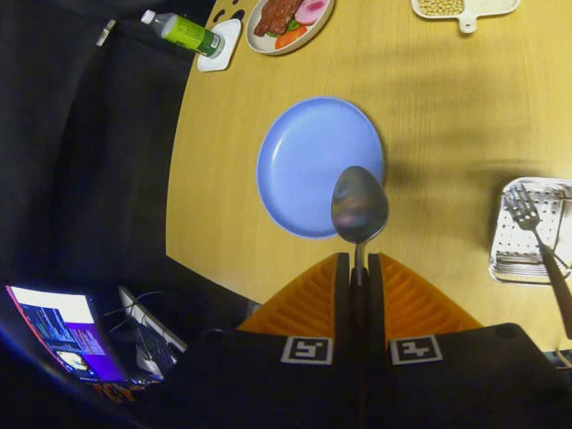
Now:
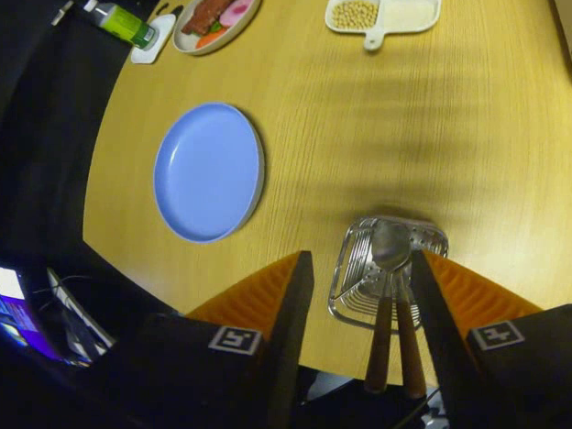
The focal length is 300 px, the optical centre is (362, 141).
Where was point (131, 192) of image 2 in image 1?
[224, 196]
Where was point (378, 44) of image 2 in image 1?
[473, 27]
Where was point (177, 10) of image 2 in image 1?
[238, 15]
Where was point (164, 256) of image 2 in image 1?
[271, 255]
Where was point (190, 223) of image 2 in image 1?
[303, 219]
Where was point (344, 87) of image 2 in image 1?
[447, 70]
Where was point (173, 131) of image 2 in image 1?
[272, 129]
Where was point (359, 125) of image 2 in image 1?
[471, 103]
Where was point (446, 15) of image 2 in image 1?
out of view
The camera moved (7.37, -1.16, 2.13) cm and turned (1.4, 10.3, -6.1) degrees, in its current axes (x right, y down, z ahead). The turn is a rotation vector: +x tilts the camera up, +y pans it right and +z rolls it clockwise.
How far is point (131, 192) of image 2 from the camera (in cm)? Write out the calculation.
In image 1: (224, 196)
Lens distortion: too large to triangulate
Depth by eye ~ 42.5 cm
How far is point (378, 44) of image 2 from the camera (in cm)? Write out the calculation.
In image 1: (473, 27)
Lens distortion: too large to triangulate
Depth by eye ~ 34.4 cm
